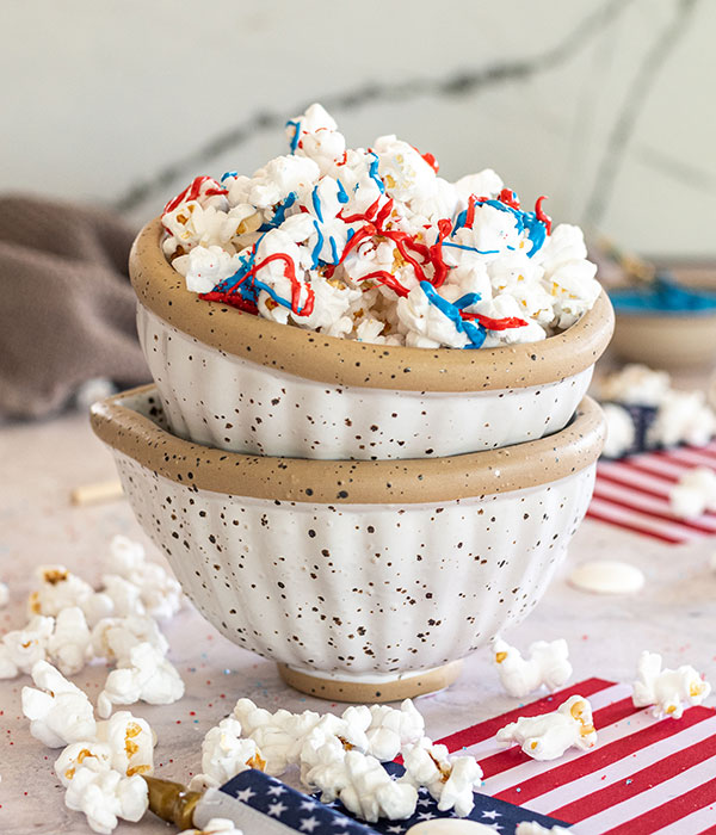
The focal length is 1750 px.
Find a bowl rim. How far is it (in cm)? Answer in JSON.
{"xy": [341, 474], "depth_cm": 43.8}
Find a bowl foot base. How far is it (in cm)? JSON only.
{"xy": [369, 686], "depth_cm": 48.6}
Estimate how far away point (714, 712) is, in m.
0.487
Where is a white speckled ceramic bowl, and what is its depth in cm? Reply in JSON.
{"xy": [357, 544], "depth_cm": 44.4}
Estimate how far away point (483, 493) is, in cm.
44.2
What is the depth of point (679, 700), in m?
0.485
